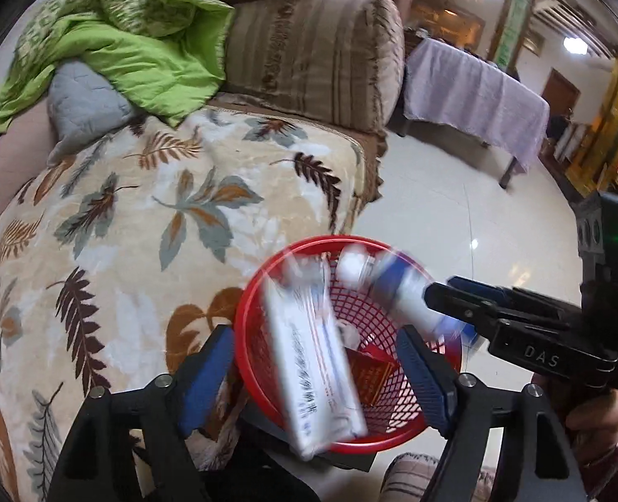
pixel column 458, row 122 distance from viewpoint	1336 millimetres
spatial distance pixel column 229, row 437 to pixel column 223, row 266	233 millimetres
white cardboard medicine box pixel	column 314, row 366
